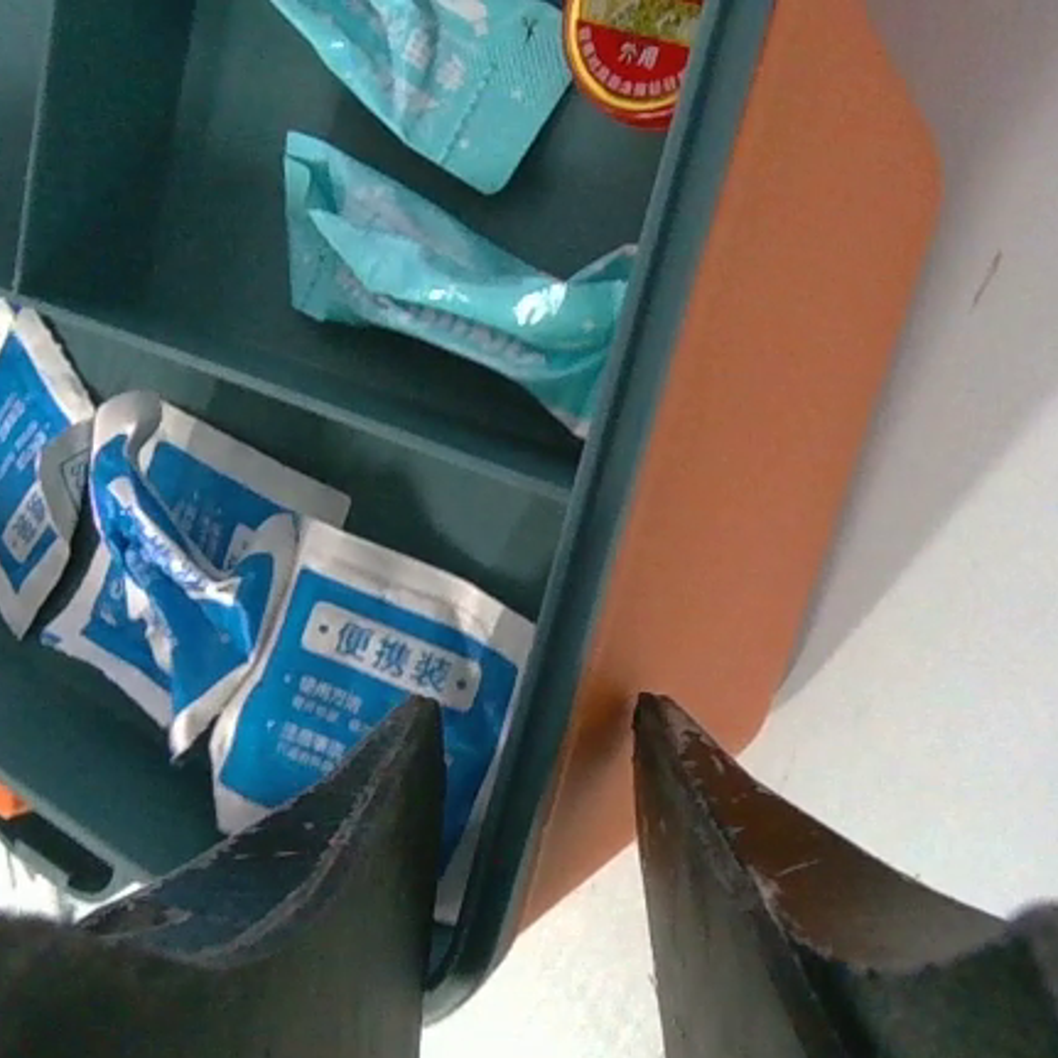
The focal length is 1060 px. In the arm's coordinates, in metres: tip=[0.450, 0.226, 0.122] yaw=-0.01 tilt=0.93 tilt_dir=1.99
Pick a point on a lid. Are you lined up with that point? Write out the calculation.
Lid: at (622, 72)
Going straight down, the gripper lands at: (537, 714)
Offset right in the picture ≈ 0.004 m
Offset up in the picture ≈ 0.094 m
Picture right, in the arm's axes = (cos(yaw), sin(yaw)) = (cos(-0.01), sin(-0.01)) = (1.000, -0.010)
Picture up, in the arm's axes = (-sin(yaw), cos(yaw)) = (0.010, 1.000)
Move = offset right × picture right + offset up × picture up = 0.004 × (1.000, -0.010) + 0.094 × (0.010, 1.000) = (0.005, 0.094) m
Target = tip + move = (0.450, 0.226) + (0.005, 0.094) = (0.455, 0.320) m
Length of the move = √(0.005² + 0.094²) = 0.094 m
Lined up (within 0.02 m)? 0.094 ≥ 0.02, so no
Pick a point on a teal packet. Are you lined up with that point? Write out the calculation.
Teal packet: at (391, 268)
Going straight down, the gripper lands at: (537, 714)
Offset right in the picture ≈ -0.028 m
Offset up in the picture ≈ 0.066 m
Picture right, in the arm's axes = (cos(yaw), sin(yaw)) = (cos(-0.01), sin(-0.01)) = (1.000, -0.010)
Picture up, in the arm's axes = (-sin(yaw), cos(yaw)) = (0.010, 1.000)
Move = offset right × picture right + offset up × picture up = -0.028 × (1.000, -0.010) + 0.066 × (0.010, 1.000) = (-0.027, 0.066) m
Target = tip + move = (0.450, 0.226) + (-0.027, 0.066) = (0.423, 0.292) m
Length of the move = √((-0.027)² + 0.066²) = 0.071 m
Lined up (within 0.02 m)? 0.071 ≥ 0.02, so no
